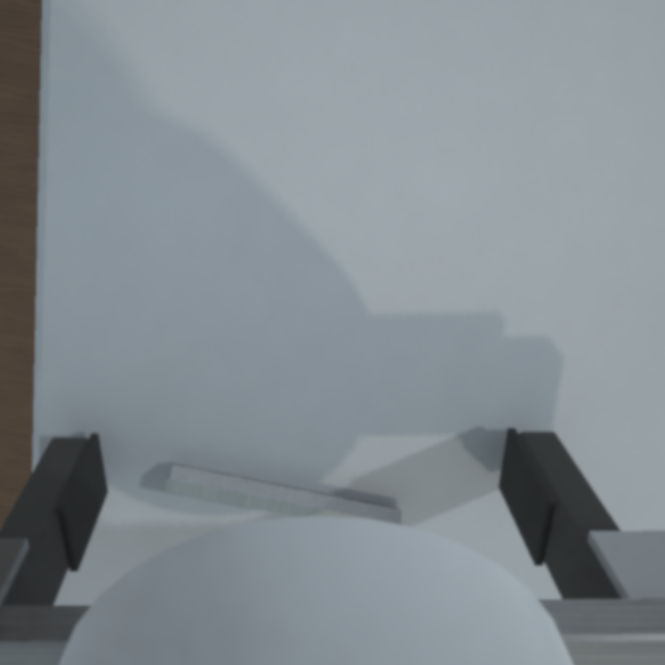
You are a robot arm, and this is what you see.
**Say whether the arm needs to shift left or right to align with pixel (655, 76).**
right

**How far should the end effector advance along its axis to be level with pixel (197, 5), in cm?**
about 0.5 cm

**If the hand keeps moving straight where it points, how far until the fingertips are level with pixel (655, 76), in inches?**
about 0.2 in

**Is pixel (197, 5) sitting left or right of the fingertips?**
left

